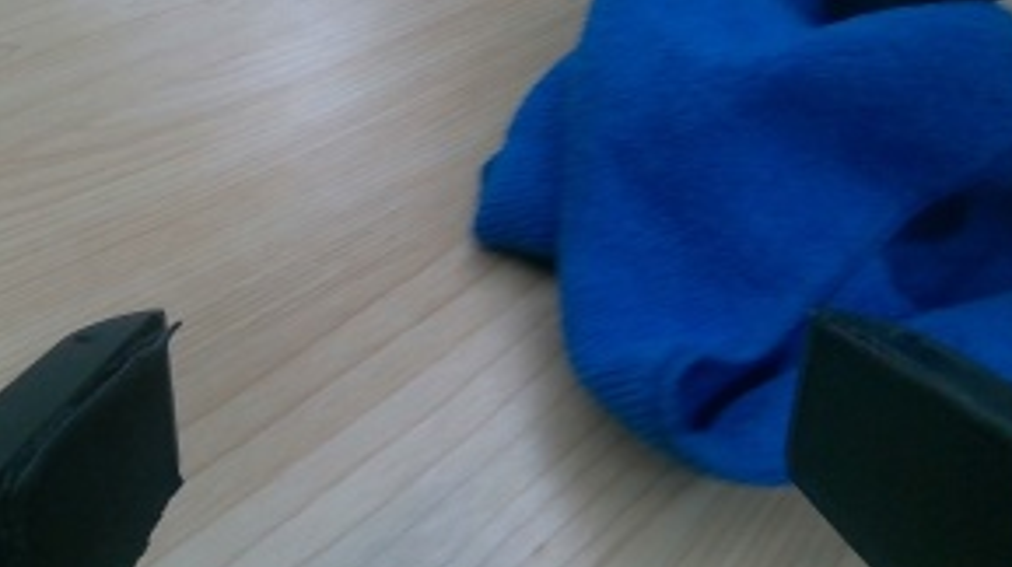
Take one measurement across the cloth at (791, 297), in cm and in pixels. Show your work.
Actual size: about 9.8 cm
Edge pixels: (692, 468), (963, 2)
Apparent size = sqrt((963 - 692)^2 + (468 - 2)^2) = 539 px
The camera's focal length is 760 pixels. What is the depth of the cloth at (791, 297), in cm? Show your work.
Distance = focal length * actual size / apparent size = 760 * 9.8 / 539 = 13.8 cm
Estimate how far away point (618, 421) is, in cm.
16.3
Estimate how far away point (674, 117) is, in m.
0.157
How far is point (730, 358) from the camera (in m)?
0.143
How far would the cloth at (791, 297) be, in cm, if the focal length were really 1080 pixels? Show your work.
Distance = focal length * actual size / apparent size = 1080 * 9.8 / 539 = 19.6 cm
